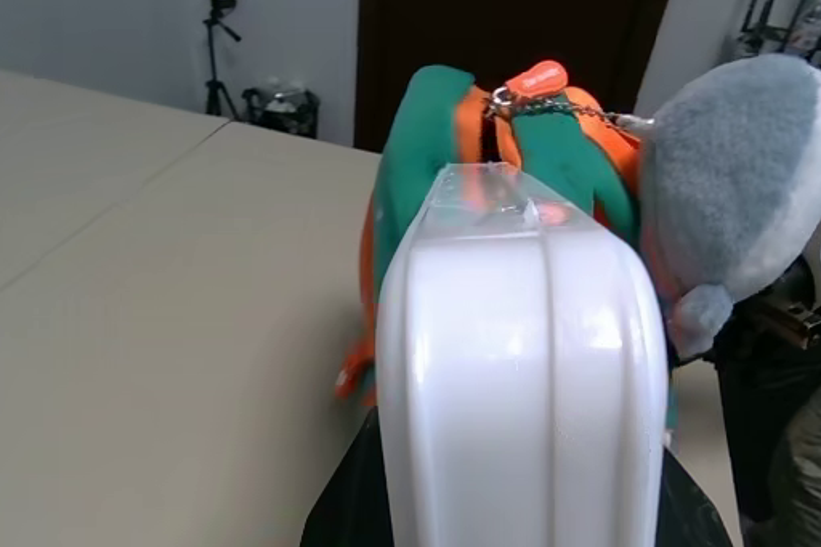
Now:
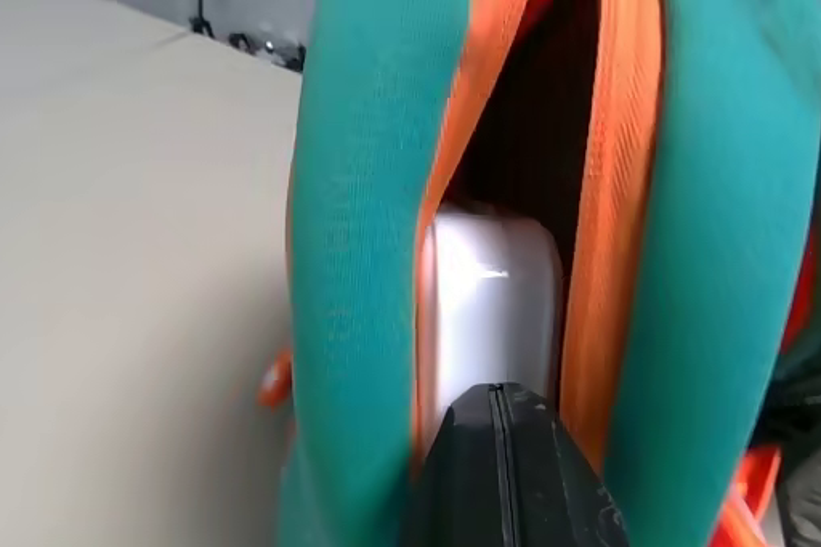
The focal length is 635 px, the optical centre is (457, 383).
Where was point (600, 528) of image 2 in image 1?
on the gripper
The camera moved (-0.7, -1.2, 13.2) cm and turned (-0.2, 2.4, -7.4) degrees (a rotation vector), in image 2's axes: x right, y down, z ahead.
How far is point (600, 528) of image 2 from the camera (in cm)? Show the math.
In image 1: it moves with the camera, so can't triangulate
Depth ~ 8.2 cm
